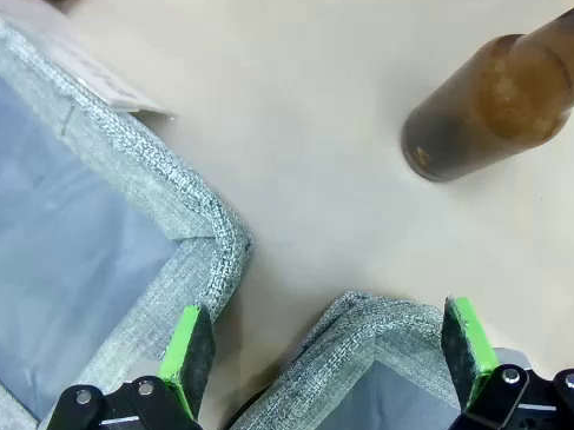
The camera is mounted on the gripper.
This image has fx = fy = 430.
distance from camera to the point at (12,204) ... 240 mm.
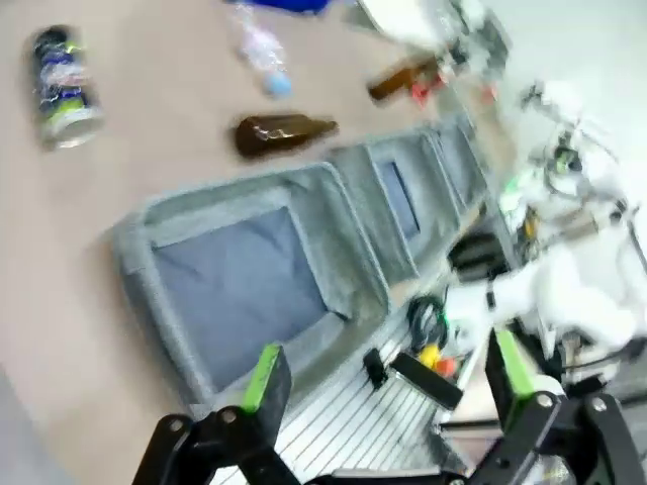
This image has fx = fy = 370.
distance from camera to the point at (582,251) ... 2845 mm.
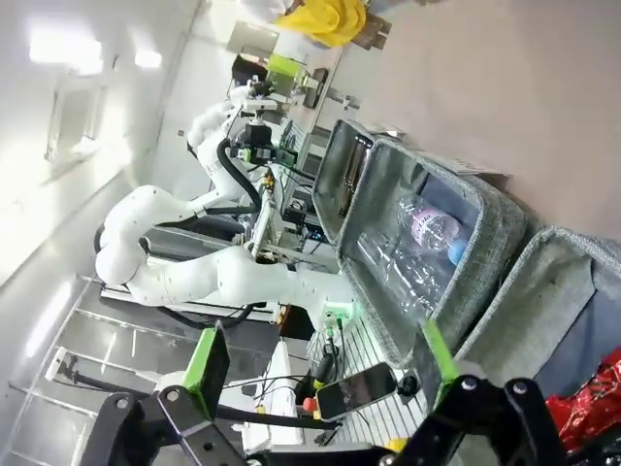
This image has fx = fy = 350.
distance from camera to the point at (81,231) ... 3156 mm.
